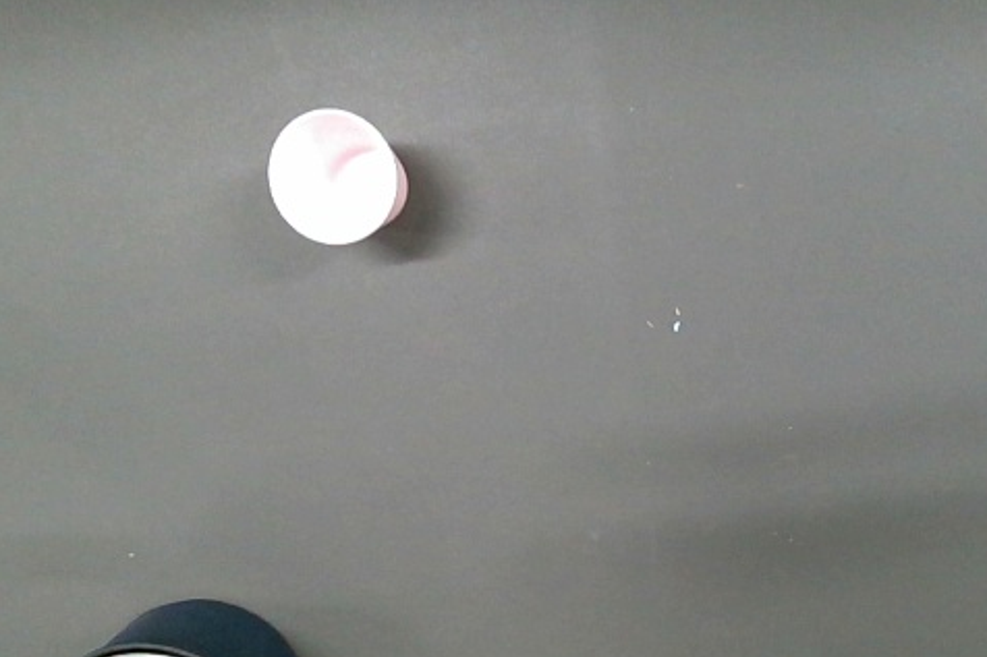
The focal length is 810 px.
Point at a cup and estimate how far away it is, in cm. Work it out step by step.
Location: (339, 185)
Endpoints: (294, 119), (370, 232)
Span in pixels = sqrt((370 - 294)^2 + (232 - 119)^2) = 136 px
Actual span ≈ 7.7 cm
Depth = focal length * actual span / span in pixels = 810 * 7.7 / 136 = 45.9 cm
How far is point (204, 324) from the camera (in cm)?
57.1
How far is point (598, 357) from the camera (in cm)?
57.5
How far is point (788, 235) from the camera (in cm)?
55.4
